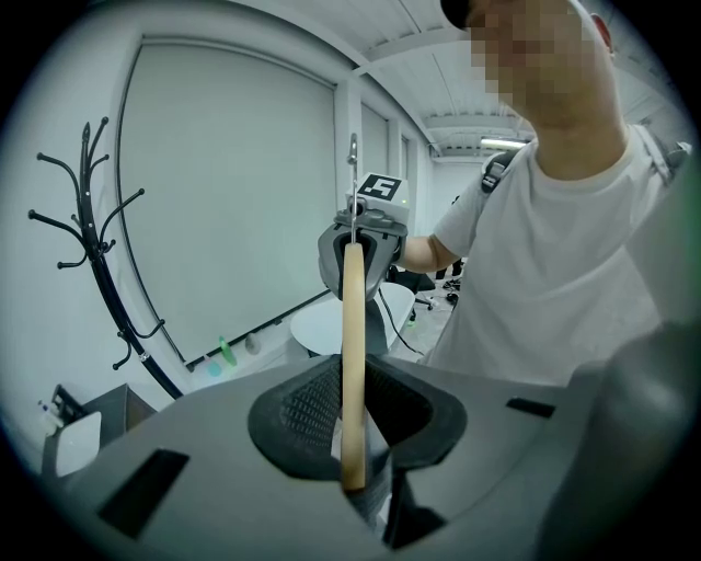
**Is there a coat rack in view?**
Yes, a black one on the left.

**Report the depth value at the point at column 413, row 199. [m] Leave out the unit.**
3.07

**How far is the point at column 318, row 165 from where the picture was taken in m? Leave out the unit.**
1.31

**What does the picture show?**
A fisheye view from a gripper holding a pale, wooden-looking hanger with a metal hook, with a person in a white T-shirt and a black coat rack in a white room.

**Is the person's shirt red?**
No, it's white.

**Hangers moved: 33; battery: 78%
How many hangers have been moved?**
33 hangers

